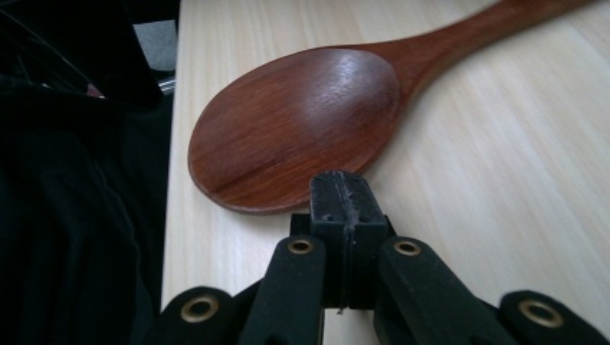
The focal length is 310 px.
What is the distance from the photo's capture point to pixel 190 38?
18.8cm

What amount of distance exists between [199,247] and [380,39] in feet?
0.417

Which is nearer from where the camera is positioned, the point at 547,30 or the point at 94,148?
the point at 547,30

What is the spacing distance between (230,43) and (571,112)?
0.533ft

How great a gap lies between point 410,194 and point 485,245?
0.094 ft

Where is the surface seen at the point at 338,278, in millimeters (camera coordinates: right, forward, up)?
(8, 74, -25)

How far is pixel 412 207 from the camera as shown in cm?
11.2

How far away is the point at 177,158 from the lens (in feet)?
0.479

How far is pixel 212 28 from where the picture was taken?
0.188m

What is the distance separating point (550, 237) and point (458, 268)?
0.100 feet

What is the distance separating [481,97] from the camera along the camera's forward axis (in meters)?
0.127

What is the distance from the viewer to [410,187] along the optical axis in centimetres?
11.6

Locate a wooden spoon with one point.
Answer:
(301, 122)

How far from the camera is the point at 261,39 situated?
173 mm

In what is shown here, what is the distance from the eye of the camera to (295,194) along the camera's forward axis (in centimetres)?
9.6

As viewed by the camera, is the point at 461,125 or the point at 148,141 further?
the point at 148,141

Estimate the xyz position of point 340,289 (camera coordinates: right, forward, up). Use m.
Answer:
(0.009, 0.075, -0.028)

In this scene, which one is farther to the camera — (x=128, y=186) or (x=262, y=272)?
(x=128, y=186)
